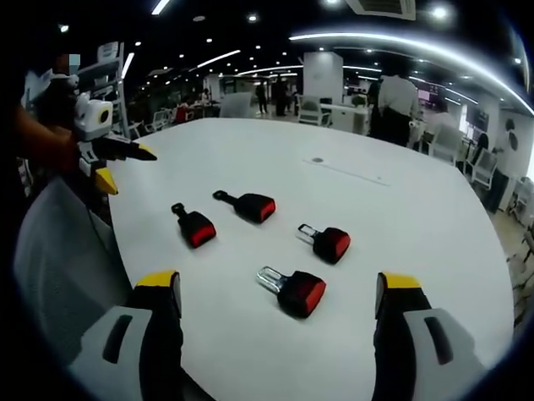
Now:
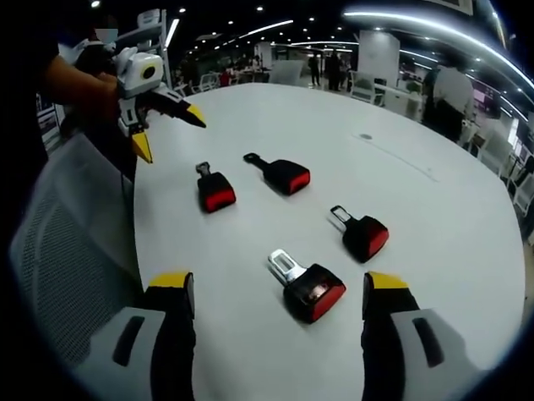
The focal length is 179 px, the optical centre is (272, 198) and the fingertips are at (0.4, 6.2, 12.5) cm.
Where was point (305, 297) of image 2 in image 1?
[297, 297]
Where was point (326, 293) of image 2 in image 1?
[313, 291]
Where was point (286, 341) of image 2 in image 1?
[289, 336]
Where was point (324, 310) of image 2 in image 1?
[314, 304]
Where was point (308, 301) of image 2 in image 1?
[300, 299]
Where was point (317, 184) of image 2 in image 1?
[282, 209]
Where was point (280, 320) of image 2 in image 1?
[277, 321]
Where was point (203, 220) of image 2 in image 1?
[191, 254]
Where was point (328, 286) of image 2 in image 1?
[313, 285]
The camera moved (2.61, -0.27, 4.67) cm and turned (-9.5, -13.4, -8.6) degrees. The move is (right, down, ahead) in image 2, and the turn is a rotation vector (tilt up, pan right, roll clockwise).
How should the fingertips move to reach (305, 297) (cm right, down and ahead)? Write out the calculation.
In image 1: (297, 297)
Lens distortion: noticeable, but triangulation still works here
Corrected for the turn = (297, 297) rotated by (9.5, 13.4, 8.6) degrees = (325, 271)
Disparity in y = 271 − 297 = -26 px
Pixels from centre = 271 − 198 = 73 px
Depth = (focal length × move down − pixels from centre × move ahead) ÷ disparity = (179 × (-0.27) − 73 × 4.67) ÷ (-26) = (-48.33 − 340.91) ÷ (-26) = -389.24 ÷ (-26) = 15.0 cm
Right of the camera ≈ 3.2 cm
Down from the camera ≈ 9.4 cm
Offset = (right, down, depth) − fingertips = (3.2, 9.4, 15.0) − (0.4, 6.2, 12.5) = (2.8, 3.2, 2.5) cm
Would closing now pinch that exact spot? no
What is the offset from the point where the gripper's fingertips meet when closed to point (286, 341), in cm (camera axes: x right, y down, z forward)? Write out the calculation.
In image 1: (289, 336)
Lens distortion: noticeable, but triangulation still works here
Corrected for the turn = (289, 336) rotated by (9.5, 13.4, 8.6) degrees = (311, 301)
Disparity in y = 301 − 341 = -40 px
Pixels from centre = 301 − 198 = 103 px
Depth = (focal length × move down − pixels from centre × move ahead) ÷ disparity = (179 × (-0.27) − 103 × 4.67) ÷ (-40) = (-48.33 − 481.01) ÷ (-40) = -529.34 ÷ (-40) = 13.2 cm
Right of the camera ≈ 1.3 cm
Down from the camera ≈ 13.9 cm
Offset = (right, down, depth) − fingertips = (1.3, 13.9, 13.2) − (0.4, 6.2, 12.5) = (0.9, 7.7, 0.7) cm
Would closing now pinch that exact spot? no
